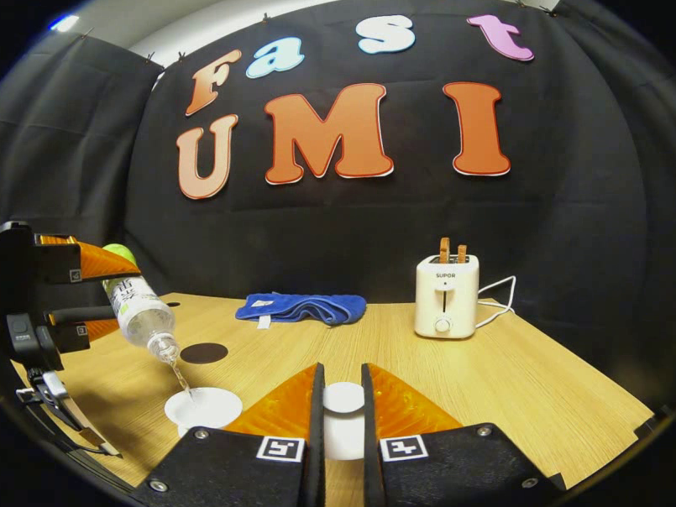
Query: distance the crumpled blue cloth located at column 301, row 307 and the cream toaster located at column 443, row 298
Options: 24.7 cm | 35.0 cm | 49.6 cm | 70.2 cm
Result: 35.0 cm
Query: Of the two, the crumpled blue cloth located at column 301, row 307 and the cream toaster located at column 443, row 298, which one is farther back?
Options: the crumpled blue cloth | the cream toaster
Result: the crumpled blue cloth
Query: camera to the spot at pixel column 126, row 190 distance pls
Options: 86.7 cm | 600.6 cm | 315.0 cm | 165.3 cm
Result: 86.7 cm
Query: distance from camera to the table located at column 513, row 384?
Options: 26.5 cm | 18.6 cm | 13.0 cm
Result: 26.5 cm
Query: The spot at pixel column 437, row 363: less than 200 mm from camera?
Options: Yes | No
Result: No
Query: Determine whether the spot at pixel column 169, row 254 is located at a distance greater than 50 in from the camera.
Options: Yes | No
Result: No
